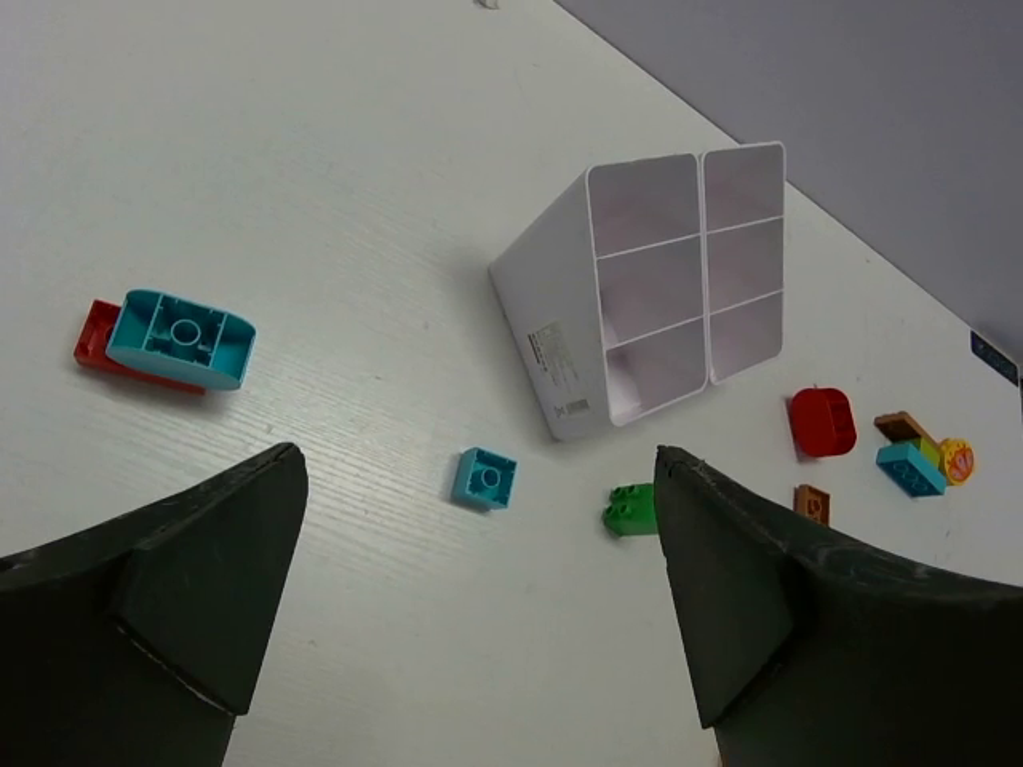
Query: If a photographer sorted just the brown lego @ (811, 502) and the blue plastic brick @ (168, 336) into near and far layers, would the blue plastic brick @ (168, 336) go in the background or the foreground?
A. the foreground B. the background
Result: A
Query: For an observer opposite the camera and looking at it, does the blue plastic brick @ (168, 336) appear to the right of the brown lego @ (811, 502)?
A. no B. yes
Result: B
Query: To centre the blue plastic brick @ (168, 336) in a zoomed-in view, which direction should the image itself be dragged, right or left?
A. left B. right
Result: B
Query: If the blue plastic brick @ (168, 336) is ranked as less distant from the camera than the teal square brick @ (900, 459), is that ranking wrong or correct?
A. correct B. wrong
Result: A
Query: If you index the photo as a matrix with rows counted from the top, does the blue plastic brick @ (168, 336) sit in an earlier row than the teal square brick @ (900, 459)?
A. no B. yes
Result: B
